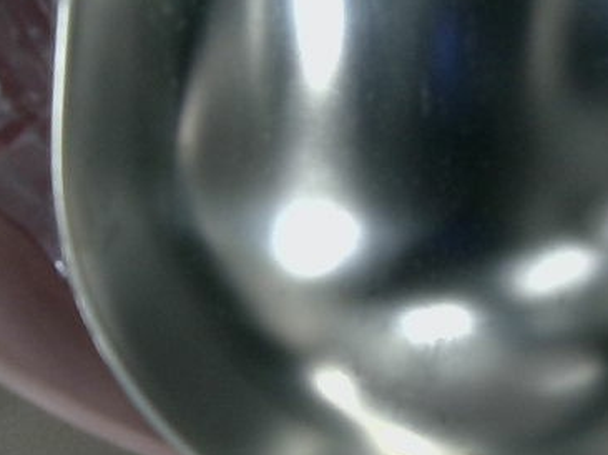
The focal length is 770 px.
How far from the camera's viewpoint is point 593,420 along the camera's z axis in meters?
0.106

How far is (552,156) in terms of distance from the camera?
4.35 inches

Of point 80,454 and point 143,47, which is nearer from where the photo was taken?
point 143,47

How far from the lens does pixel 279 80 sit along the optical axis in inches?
4.44

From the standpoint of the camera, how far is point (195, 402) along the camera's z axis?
0.357 ft

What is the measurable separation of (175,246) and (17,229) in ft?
0.110

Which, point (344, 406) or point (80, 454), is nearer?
point (344, 406)

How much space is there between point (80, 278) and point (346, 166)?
4.0 cm

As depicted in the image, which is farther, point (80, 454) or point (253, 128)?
point (80, 454)

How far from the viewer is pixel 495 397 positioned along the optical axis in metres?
0.109

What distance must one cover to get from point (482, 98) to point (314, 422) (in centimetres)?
5.3

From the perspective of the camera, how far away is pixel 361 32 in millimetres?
111

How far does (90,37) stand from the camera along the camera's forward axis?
109 millimetres

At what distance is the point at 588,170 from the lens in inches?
4.33

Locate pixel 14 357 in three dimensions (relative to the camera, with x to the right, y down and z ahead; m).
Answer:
(-0.042, 0.019, 0.116)

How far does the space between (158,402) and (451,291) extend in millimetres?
45

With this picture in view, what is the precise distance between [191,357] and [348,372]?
0.075 feet

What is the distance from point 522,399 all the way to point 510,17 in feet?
0.180

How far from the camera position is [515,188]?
11.1cm

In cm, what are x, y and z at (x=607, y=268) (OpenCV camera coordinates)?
(4.5, 0.6, 11.0)

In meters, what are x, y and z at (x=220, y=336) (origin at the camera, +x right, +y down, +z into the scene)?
(-0.012, 0.016, 0.113)
